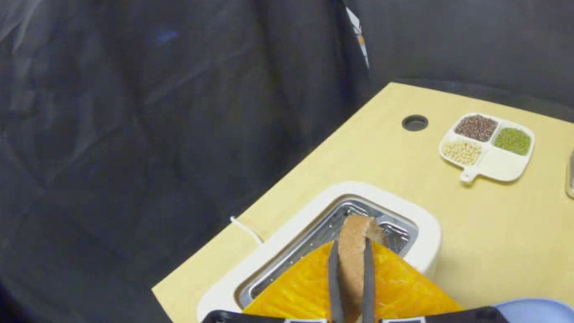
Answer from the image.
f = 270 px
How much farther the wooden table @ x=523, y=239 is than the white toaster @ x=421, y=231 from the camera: 8.3 centimeters.
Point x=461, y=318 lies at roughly 5.9 centimeters from the camera.
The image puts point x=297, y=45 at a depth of 67.9 centimeters.
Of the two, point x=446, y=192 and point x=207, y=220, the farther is point x=207, y=220.
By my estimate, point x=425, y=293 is 8.5 centimeters from the camera.
